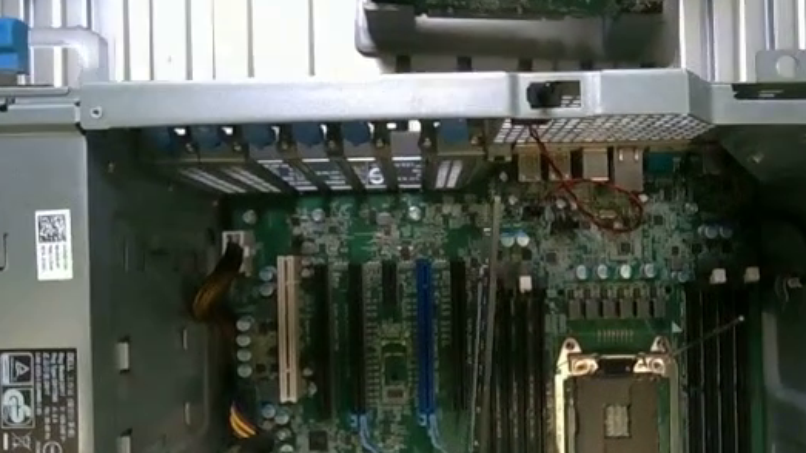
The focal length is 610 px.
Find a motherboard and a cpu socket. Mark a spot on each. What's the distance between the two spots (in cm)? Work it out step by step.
Motherboard: pixel (543, 335), depth ≈ 36.9 cm
Cpu socket: pixel (611, 449), depth ≈ 37.1 cm
Offset across the image ≈ 8.2 cm
Depth offset = 37.1 - 36.9 = 0.2 cm
Straight-line distance = sqrt(offset across the image^2 + depth offset^2) = sqrt(8.2^2 + 0.2^2) = 8.2 cm
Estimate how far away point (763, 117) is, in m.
0.24
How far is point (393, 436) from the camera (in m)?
0.37
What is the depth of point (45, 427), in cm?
22.1
